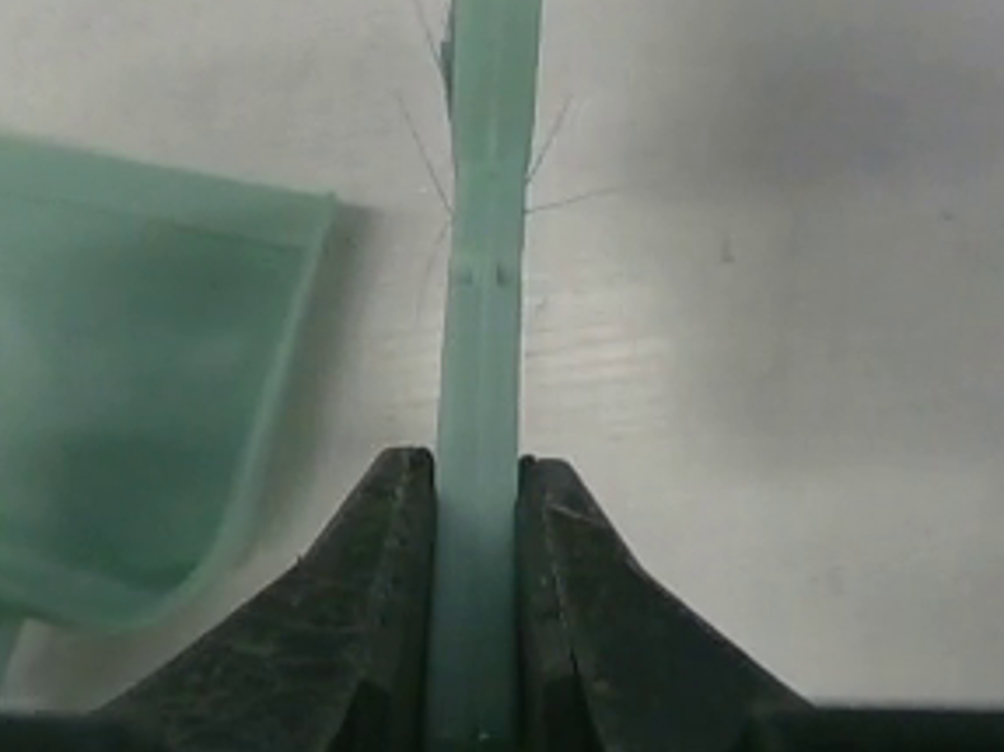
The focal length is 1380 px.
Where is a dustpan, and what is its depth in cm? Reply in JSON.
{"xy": [110, 334], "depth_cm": 39.7}
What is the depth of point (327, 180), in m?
0.384
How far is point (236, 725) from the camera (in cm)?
7.7
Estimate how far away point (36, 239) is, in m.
0.407
